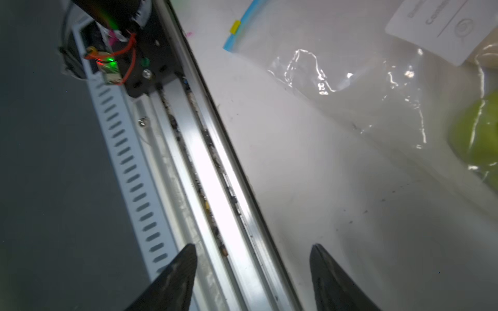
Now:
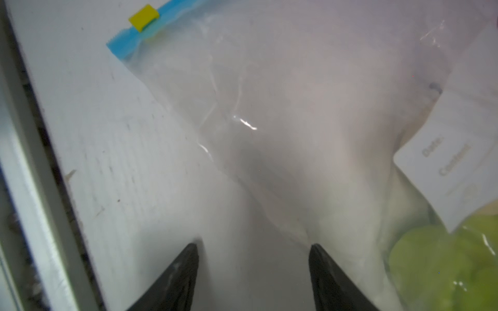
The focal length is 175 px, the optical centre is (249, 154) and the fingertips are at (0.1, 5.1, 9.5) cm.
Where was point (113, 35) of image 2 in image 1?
[224, 41]
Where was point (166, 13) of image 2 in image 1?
[243, 20]
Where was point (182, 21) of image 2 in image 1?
[252, 18]
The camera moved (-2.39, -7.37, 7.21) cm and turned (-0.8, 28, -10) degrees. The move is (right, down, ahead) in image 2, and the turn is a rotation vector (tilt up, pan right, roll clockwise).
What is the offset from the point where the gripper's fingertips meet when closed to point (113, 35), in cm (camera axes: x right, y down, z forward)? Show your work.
In image 1: (224, 41)
Lens distortion: small, but non-square pixels can throw off triangulation
Depth ≈ 9.0 cm
Right of the camera ≈ -7.1 cm
Down from the camera ≈ -5.8 cm
From the fingertips = (right, down, depth) - fingertips = (-7.1, -5.8, 9.0) - (0.1, 5.1, 9.5) = (-7.2, -10.9, -0.5) cm
Between the fingers? no
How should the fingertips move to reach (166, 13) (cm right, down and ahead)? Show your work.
In image 1: (243, 20)
Lens distortion: small, but non-square pixels can throw off triangulation
Depth ≈ 9.8 cm
Right of the camera ≈ -4.7 cm
Down from the camera ≈ -7.4 cm
From the fingertips = (right, down, depth) - fingertips = (-4.7, -7.4, 9.8) - (0.1, 5.1, 9.5) = (-4.8, -12.5, 0.3) cm
Between the fingers? no
